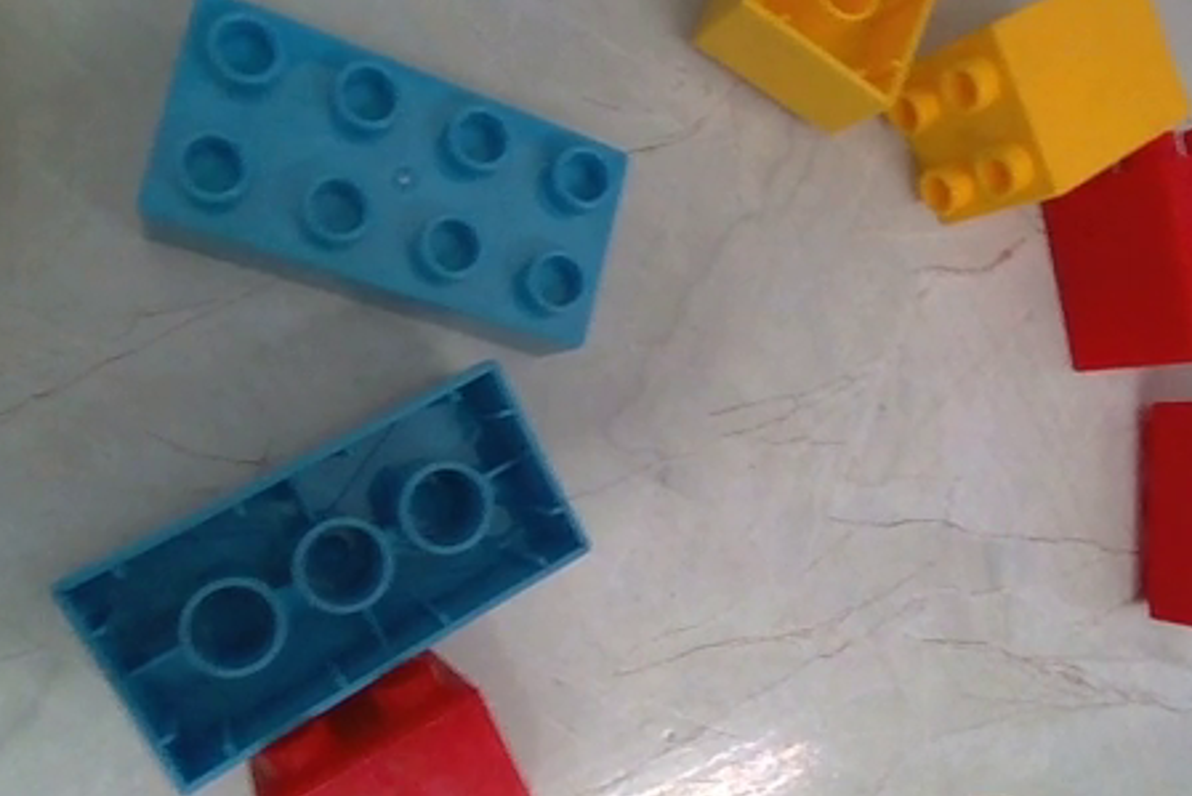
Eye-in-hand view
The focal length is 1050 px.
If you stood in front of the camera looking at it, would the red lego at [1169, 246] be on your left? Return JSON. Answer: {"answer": "yes"}
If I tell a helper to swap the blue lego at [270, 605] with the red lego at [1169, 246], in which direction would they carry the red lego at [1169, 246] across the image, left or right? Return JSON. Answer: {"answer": "left"}
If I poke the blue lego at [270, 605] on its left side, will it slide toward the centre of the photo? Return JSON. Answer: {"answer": "yes"}
